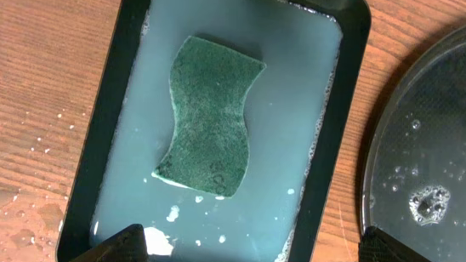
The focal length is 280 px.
1. In this image, is the green sponge less than 70 millimeters from the tips of the fingers?
A: No B: Yes
A: No
2. In this image, is the rectangular tray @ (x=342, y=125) less than 300 millimeters from the tips of the fingers?
A: Yes B: No
A: Yes
